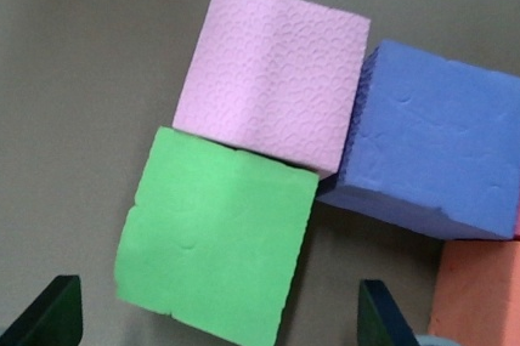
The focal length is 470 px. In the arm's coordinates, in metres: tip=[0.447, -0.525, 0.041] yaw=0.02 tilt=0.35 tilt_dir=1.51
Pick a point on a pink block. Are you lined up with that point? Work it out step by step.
Pink block: pixel (269, 89)
Going straight down, the gripper lands at: (220, 303)
Offset right in the picture: about 0.017 m
Offset up in the picture: about 0.074 m
Picture right, in the arm's axes = (cos(yaw), sin(yaw)) = (cos(0.02), sin(0.02)) = (1.000, 0.020)
Picture up, in the arm's axes = (-sin(yaw), cos(yaw)) = (-0.020, 1.000)
Move = offset right * picture right + offset up * picture up = 0.017 * (1.000, 0.020) + 0.074 * (-0.020, 1.000) = (0.016, 0.074) m
Target = tip + move = (0.447, -0.525) + (0.016, 0.074) = (0.463, -0.451) m
Distance to move = sqrt(0.016^2 + 0.074^2) = 0.076 m
Lined up (within 0.02 m)? 0.076 >= 0.02, so no
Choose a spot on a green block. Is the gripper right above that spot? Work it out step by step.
Green block: pixel (215, 226)
Going straight down, the gripper lands at: (220, 303)
Offset right in the picture: about 0.000 m
Offset up in the picture: about 0.026 m
Picture right, in the arm's axes = (cos(yaw), sin(yaw)) = (cos(0.02), sin(0.02)) = (1.000, 0.020)
Picture up, in the arm's axes = (-sin(yaw), cos(yaw)) = (-0.020, 1.000)
Move = offset right * picture right + offset up * picture up = 0.000 * (1.000, 0.020) + 0.026 * (-0.020, 1.000) = (-0.001, 0.026) m
Target = tip + move = (0.447, -0.525) + (-0.001, 0.026) = (0.446, -0.499) m
Distance to move = sqrt((-0.001)^2 + 0.026^2) = 0.026 m
Lined up (within 0.02 m)? 0.026 >= 0.02, so no
